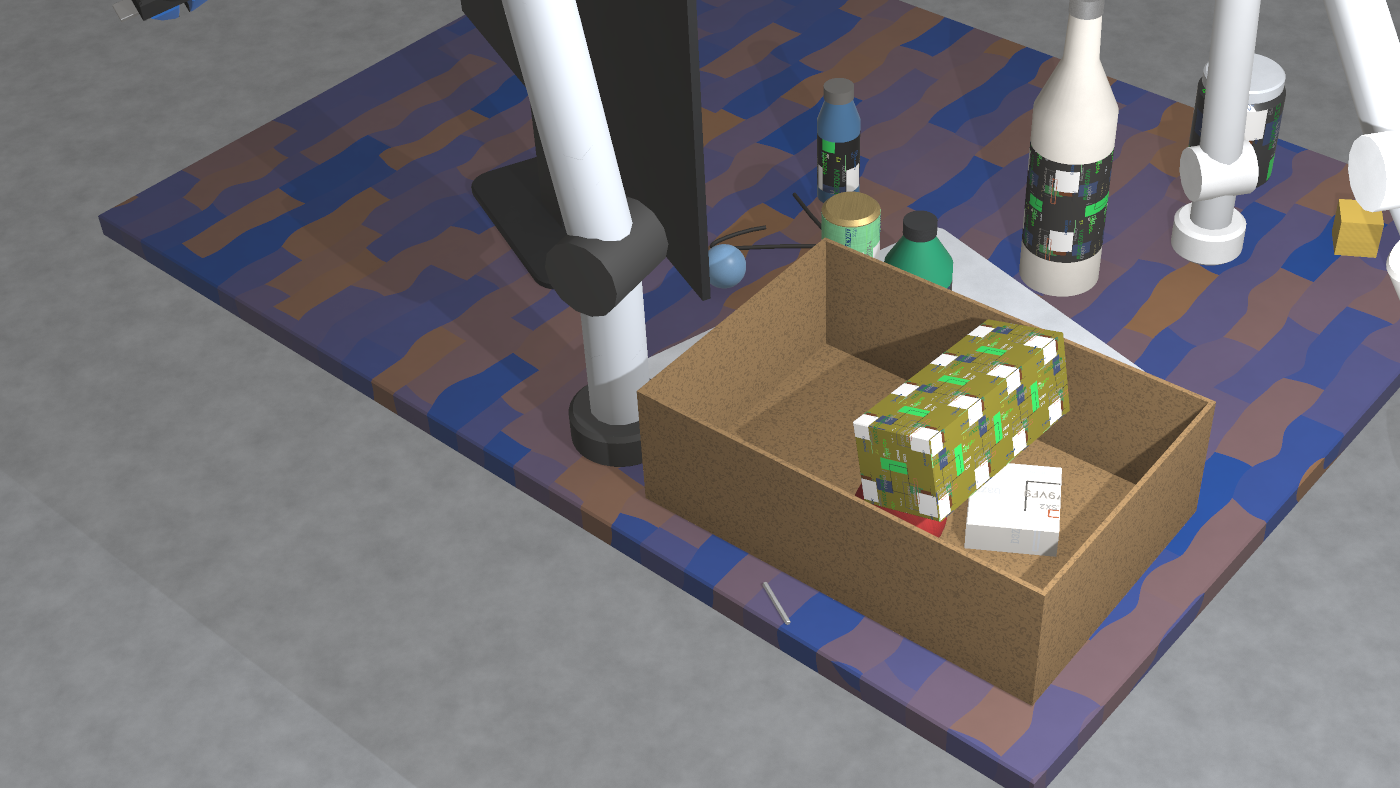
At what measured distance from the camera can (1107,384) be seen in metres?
1.530

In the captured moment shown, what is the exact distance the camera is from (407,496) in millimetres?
2950

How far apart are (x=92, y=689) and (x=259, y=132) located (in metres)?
1.014

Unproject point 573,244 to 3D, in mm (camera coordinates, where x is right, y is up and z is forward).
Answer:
(-101, 119, 1482)

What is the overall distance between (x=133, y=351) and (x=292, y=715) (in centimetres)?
92.8

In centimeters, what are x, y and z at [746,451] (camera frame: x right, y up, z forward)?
(3.6, -4.5, 145.8)

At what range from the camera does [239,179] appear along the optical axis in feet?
6.535

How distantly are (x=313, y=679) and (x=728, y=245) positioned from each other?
118.6cm

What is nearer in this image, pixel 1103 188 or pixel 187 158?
pixel 1103 188

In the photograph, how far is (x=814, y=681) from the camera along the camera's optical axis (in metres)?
2.626

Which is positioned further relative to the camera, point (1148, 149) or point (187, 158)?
point (187, 158)

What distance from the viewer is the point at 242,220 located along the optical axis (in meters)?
1.933

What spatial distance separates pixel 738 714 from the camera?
2.587 m

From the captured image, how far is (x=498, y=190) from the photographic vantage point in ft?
6.356

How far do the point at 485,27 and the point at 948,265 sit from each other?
63.9cm

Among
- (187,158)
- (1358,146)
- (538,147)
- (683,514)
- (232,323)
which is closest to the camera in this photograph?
(1358,146)

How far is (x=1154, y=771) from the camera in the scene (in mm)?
2483
